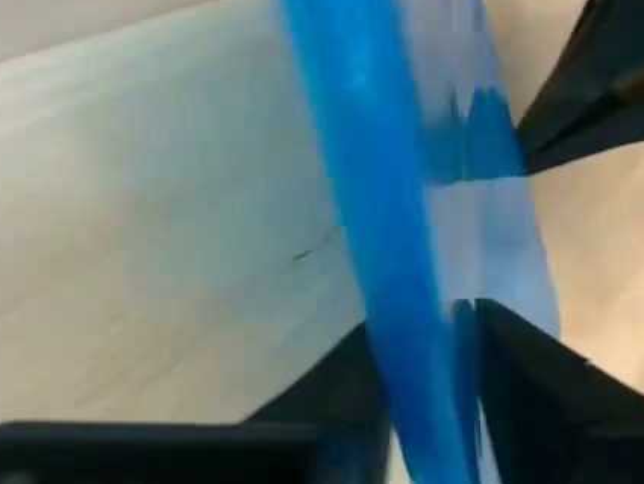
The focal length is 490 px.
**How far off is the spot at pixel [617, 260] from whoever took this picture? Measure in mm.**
243 millimeters

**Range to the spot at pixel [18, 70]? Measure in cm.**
11.8 centimeters

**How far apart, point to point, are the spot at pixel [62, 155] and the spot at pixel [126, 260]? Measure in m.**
0.029 meters

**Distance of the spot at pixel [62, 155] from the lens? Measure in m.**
0.122 meters

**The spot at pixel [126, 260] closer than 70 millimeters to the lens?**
No

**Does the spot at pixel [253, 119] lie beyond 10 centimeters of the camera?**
Yes

